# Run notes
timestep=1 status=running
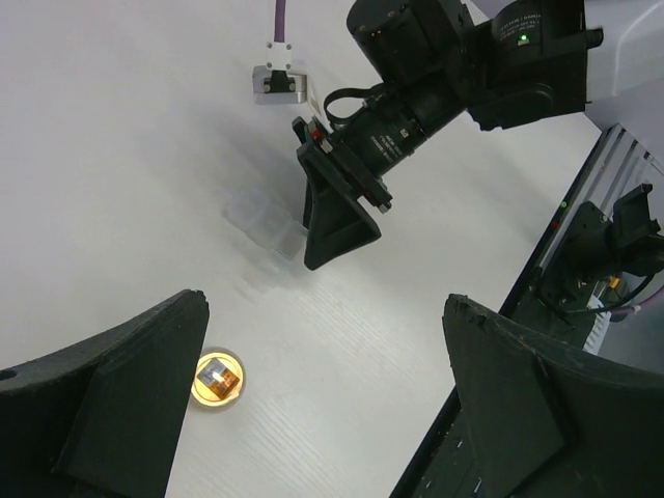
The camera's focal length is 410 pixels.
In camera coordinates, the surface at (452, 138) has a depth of 56.1 cm.
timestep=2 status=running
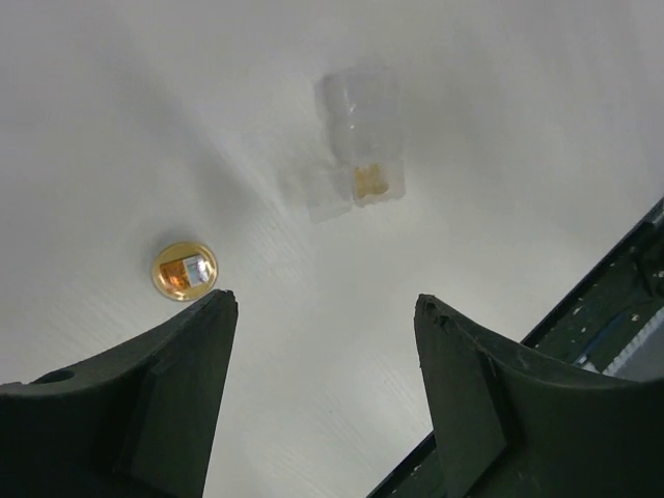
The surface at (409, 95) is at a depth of 28.9 cm.
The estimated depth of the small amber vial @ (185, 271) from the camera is 24.3 cm.
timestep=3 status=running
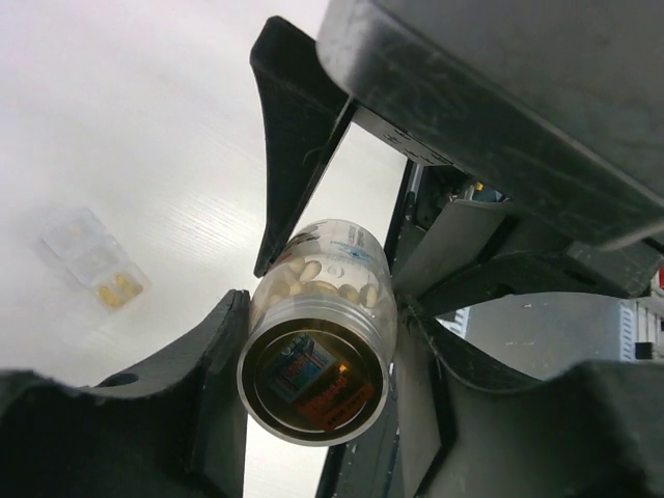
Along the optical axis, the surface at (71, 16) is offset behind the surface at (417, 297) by 22.4 cm.
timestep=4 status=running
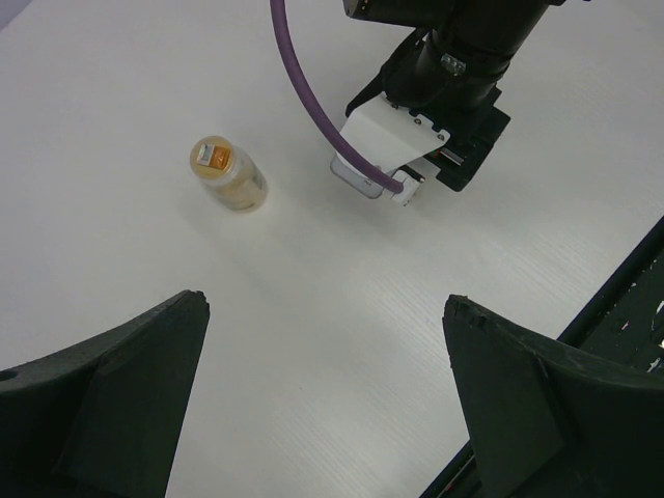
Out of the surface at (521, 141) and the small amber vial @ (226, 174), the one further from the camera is the surface at (521, 141).
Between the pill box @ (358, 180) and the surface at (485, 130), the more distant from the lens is the surface at (485, 130).
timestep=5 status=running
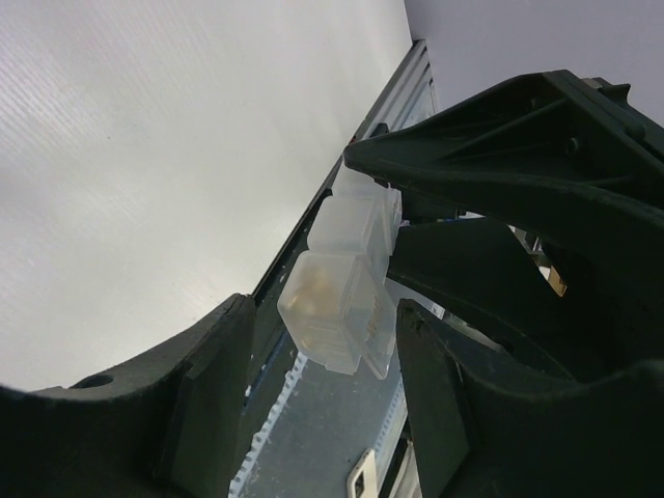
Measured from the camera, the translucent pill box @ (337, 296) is 12.8 cm away.
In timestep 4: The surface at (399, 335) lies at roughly 39.3 cm from the camera.
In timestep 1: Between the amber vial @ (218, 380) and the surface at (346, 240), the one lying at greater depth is the surface at (346, 240).
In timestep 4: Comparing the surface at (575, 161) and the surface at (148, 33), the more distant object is the surface at (148, 33).
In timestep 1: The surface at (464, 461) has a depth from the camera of 42.2 cm.
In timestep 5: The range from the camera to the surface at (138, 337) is 30.9 cm.
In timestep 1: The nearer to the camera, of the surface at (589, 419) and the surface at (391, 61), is the surface at (589, 419).
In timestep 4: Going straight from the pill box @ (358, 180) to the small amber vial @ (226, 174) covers 12.5 cm.
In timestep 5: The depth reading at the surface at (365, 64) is 53.9 cm.
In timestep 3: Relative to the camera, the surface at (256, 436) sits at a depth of 36.8 cm.
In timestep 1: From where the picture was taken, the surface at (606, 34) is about 24.5 cm away.
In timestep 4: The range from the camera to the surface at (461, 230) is 40.4 cm.
